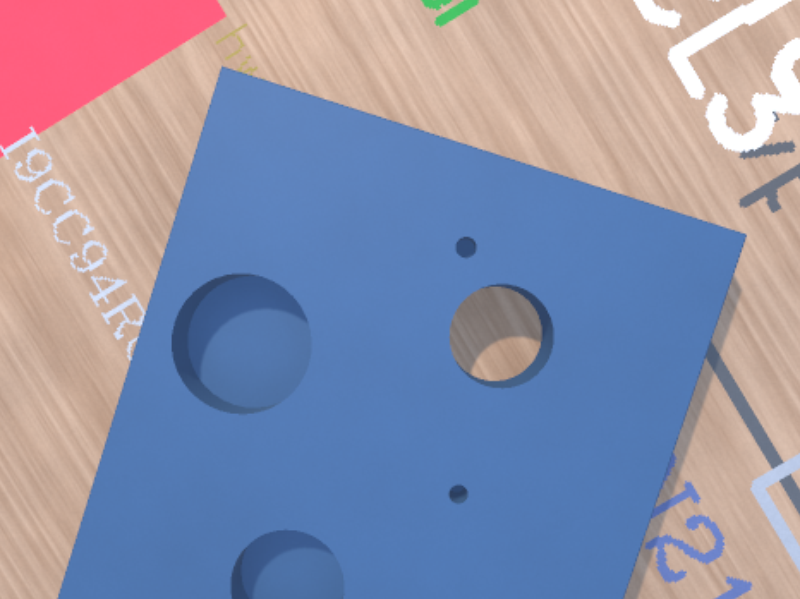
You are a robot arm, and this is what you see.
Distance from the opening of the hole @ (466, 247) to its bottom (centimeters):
0.5
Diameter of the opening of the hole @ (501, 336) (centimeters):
2.6
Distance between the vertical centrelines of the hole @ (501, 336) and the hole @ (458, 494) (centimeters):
4.1
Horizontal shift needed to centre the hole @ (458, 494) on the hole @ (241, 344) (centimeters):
6.5
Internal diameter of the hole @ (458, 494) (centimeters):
0.5
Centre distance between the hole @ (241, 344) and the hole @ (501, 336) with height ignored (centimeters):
6.4
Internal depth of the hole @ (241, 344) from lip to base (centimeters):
0.9
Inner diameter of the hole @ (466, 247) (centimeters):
0.5
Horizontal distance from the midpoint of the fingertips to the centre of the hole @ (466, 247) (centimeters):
7.6
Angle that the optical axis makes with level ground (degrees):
87
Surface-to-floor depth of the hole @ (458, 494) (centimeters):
0.9
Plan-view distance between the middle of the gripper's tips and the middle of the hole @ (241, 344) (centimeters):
6.1
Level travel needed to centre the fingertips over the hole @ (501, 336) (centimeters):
5.8
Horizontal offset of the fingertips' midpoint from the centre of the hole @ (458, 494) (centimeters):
2.1
